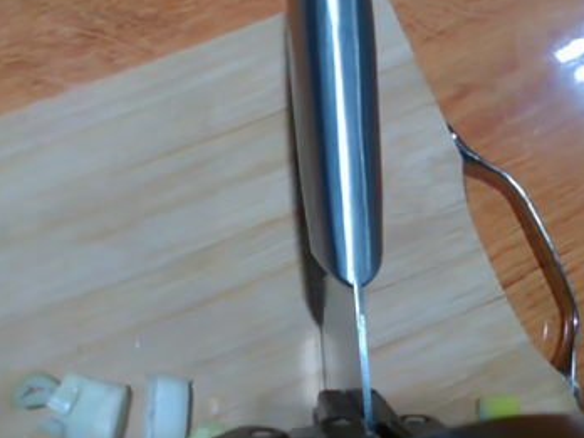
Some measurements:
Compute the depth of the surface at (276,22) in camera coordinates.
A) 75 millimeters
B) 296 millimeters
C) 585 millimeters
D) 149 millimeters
B
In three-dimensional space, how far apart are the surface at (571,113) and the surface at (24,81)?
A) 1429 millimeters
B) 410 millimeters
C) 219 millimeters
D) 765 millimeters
C
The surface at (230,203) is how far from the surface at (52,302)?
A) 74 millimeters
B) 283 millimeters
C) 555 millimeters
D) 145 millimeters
A
